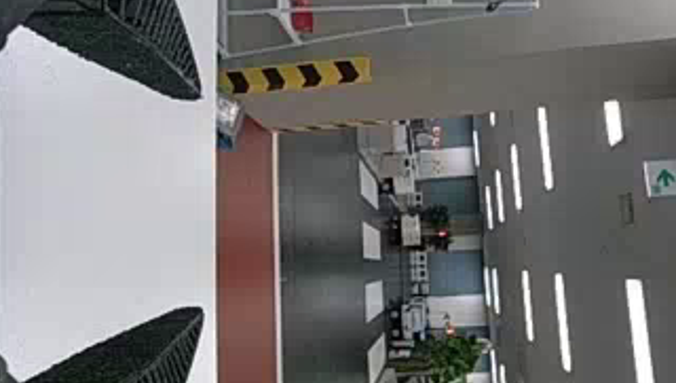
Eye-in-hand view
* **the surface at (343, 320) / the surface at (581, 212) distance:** 294.2 cm
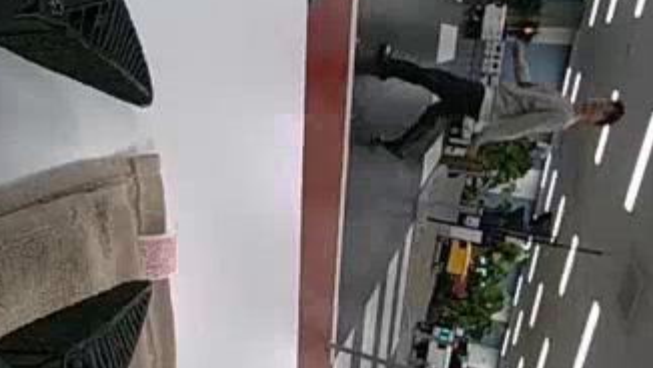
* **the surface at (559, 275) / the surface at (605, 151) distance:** 280.1 cm
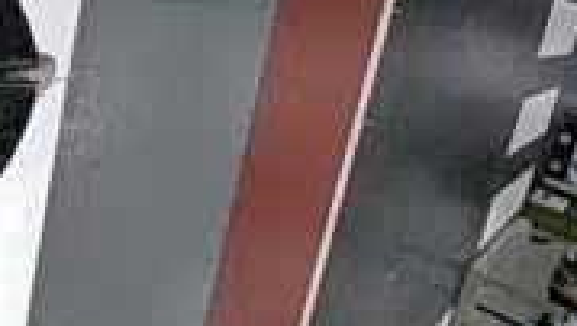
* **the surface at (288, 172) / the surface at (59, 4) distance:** 230.6 cm
